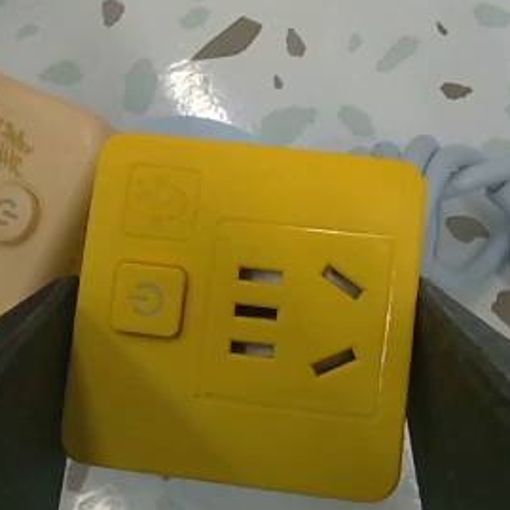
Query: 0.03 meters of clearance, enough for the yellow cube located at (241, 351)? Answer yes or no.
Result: No.
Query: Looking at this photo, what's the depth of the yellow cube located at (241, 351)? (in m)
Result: It's about 0.128 meters away.
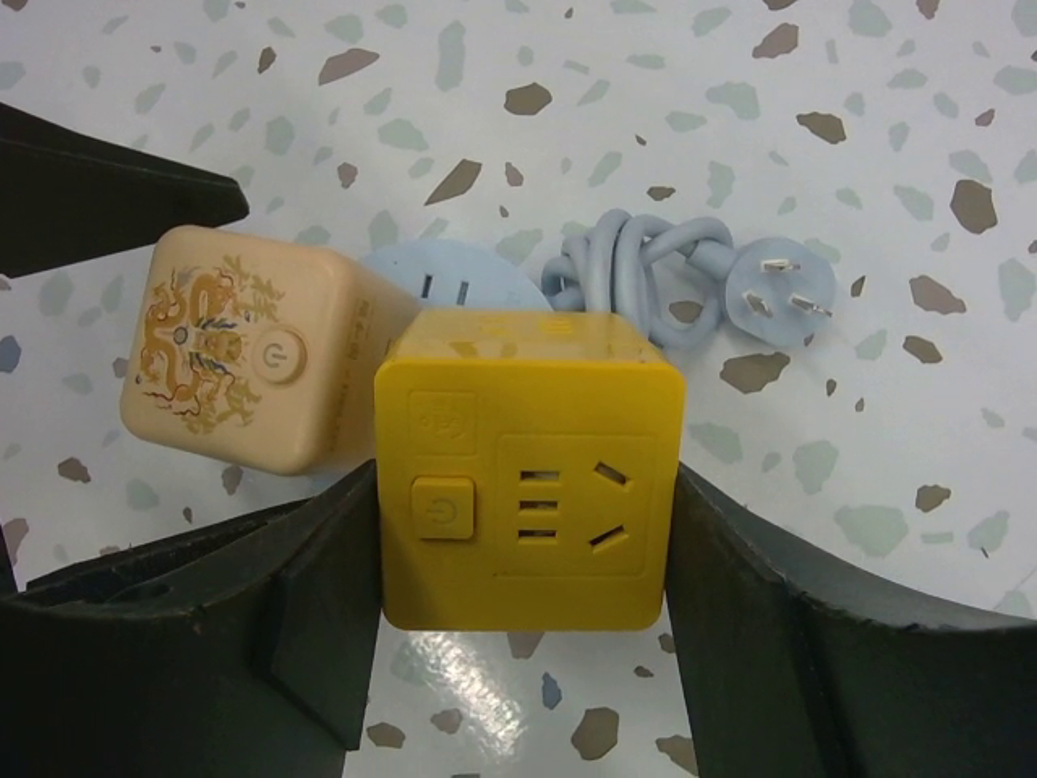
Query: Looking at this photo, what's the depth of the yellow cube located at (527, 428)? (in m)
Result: It's about 0.121 meters away.
